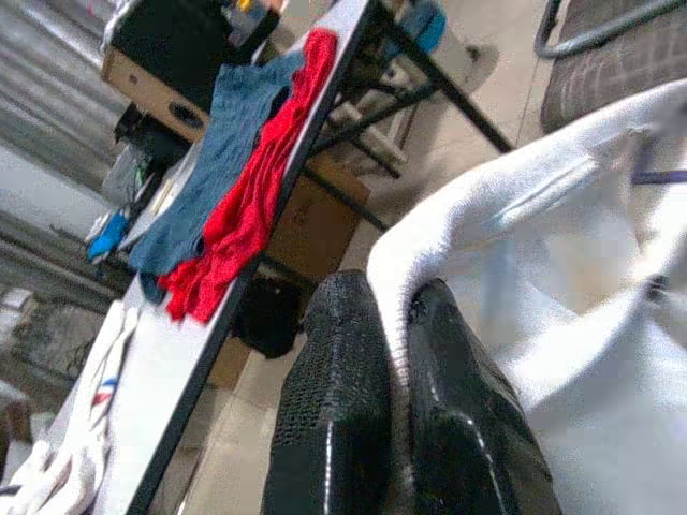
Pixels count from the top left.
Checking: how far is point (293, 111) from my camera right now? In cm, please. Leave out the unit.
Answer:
62.6
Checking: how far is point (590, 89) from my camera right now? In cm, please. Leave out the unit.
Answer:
63.1
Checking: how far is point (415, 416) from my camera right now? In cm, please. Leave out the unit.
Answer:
6.0
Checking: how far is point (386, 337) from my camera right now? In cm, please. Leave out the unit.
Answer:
7.1
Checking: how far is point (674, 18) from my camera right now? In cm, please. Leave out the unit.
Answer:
57.9
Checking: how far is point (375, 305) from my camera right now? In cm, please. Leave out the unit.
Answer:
7.6
